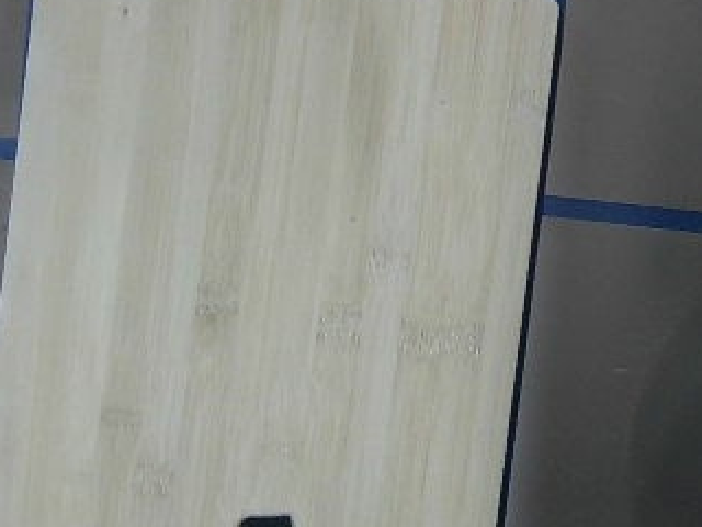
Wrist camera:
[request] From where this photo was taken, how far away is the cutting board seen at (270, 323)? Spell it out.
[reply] Forty-nine centimetres
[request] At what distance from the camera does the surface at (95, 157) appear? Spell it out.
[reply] Forty-nine centimetres
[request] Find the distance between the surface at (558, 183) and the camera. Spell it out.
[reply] Forty-seven centimetres
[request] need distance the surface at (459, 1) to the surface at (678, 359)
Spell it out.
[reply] Twenty centimetres
